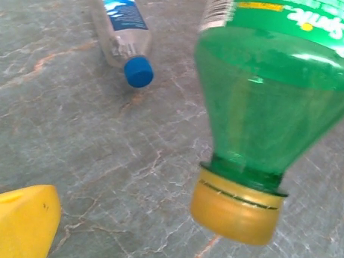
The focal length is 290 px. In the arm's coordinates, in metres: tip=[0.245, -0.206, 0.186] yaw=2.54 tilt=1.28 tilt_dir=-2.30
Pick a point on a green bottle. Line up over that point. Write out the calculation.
Green bottle: pixel (289, 60)
Where the gripper would land: (195, 204)
Gap right in the image ≈ 0.011 m
Gap up in the image ≈ 0.025 m
Image right, in the arm's axes = (cos(yaw), sin(yaw)) = (cos(2.54), sin(2.54)) = (-0.824, 0.566)
Image up, in the arm's axes = (-sin(yaw), cos(yaw)) = (-0.566, -0.824)
Move = gap right × image right + gap up × image up = 0.011 × (-0.824, 0.566) + 0.025 × (-0.566, -0.824) = (-0.023, -0.014) m
Target = tip + move = (0.245, -0.206) + (-0.023, -0.014) = (0.222, -0.220) m
Length of the move = √((-0.023)² + (-0.014)²) = 0.027 m
Lined up to begin with (within 0.02 m)? 0.027 ≥ 0.02, so no
